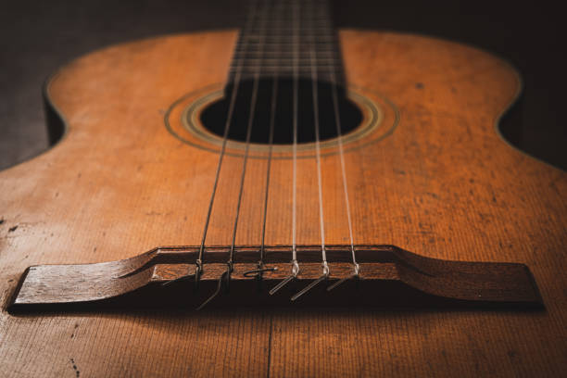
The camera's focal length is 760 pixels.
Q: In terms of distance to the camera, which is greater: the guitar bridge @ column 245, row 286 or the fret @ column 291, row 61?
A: The fret is the more distant one.
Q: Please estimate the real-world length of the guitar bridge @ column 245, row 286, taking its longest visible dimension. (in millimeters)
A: About 183 millimeters.
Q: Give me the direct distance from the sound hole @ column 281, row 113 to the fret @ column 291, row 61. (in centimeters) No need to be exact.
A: The distance is about 3 centimeters.
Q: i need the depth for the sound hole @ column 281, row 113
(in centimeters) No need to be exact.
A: Roughly 43 centimeters.
